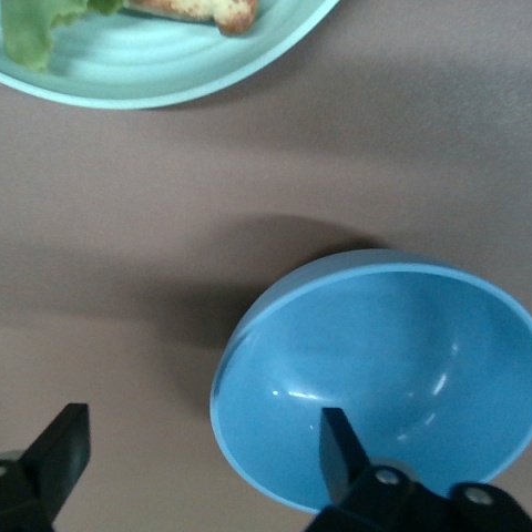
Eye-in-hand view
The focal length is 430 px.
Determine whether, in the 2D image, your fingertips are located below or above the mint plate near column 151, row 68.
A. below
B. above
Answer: A
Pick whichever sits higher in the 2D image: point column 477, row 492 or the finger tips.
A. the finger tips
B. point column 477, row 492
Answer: A
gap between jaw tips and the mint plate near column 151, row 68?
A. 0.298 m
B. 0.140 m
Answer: B
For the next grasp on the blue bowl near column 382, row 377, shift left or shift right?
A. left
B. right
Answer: B
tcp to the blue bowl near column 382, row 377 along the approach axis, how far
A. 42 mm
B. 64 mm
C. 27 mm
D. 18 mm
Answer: B
